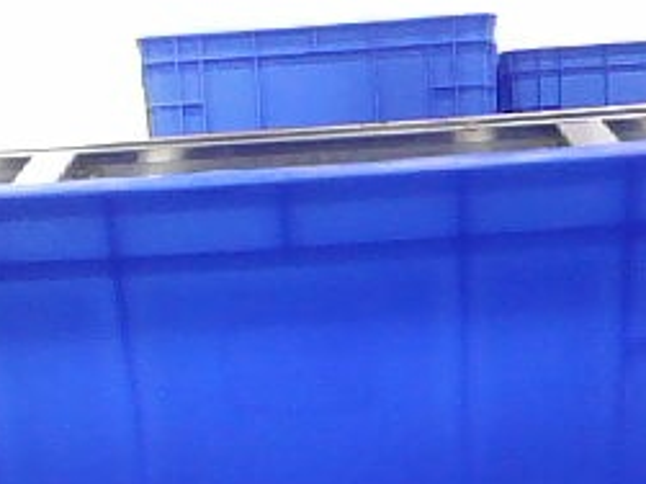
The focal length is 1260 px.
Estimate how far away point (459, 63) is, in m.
1.51
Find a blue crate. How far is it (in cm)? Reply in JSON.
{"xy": [415, 68], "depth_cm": 151.1}
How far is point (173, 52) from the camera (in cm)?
152.2
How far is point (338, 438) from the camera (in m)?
0.54
